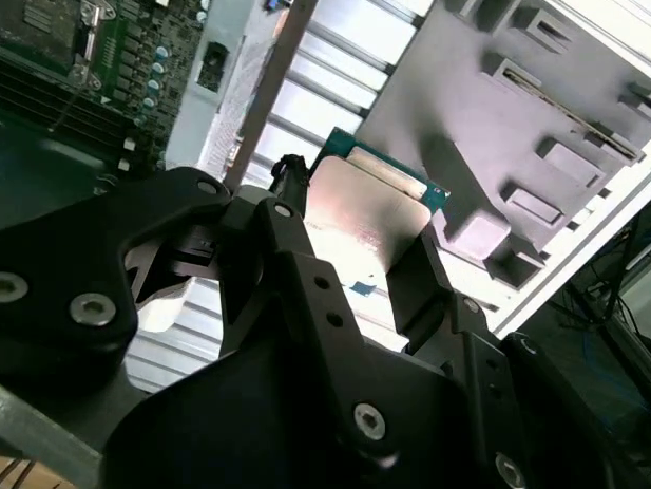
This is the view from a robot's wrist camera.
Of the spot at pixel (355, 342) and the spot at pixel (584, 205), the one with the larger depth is the spot at pixel (584, 205).
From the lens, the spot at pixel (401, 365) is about 88 millimetres away.
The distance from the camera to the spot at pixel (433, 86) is 334 millimetres.
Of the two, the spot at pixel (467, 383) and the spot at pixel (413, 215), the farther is the spot at pixel (413, 215).
